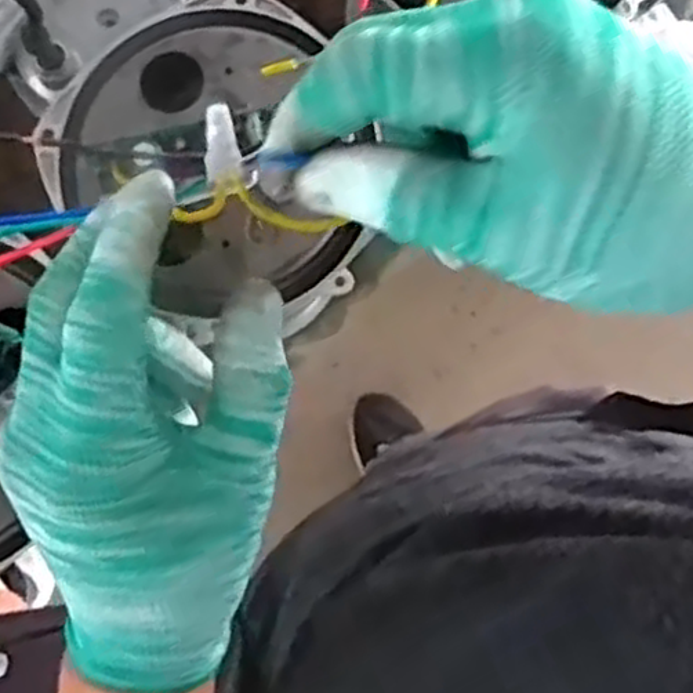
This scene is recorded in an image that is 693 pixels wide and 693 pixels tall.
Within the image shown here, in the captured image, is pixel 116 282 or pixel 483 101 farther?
pixel 116 282

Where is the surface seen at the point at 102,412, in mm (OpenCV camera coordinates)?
(-72, 18, 279)

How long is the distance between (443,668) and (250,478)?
8.8cm

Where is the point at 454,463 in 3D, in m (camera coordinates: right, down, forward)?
(0.051, 0.053, 0.470)

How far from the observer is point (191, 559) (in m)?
0.312

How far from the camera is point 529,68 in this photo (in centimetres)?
22.3

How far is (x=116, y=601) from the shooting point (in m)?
0.308

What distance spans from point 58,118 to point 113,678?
210 mm

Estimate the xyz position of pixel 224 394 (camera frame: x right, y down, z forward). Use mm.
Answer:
(-39, 14, 299)

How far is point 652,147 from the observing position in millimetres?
228

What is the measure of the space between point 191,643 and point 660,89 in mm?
227

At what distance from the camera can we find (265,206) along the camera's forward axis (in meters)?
0.299

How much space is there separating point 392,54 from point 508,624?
18.9 cm

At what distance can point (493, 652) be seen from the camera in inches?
12.56

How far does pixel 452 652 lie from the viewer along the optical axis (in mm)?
332

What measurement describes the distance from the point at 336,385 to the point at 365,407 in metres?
0.052

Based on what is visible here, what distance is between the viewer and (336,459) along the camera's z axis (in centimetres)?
140.2

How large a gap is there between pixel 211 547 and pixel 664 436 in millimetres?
243

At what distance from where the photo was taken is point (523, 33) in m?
0.224
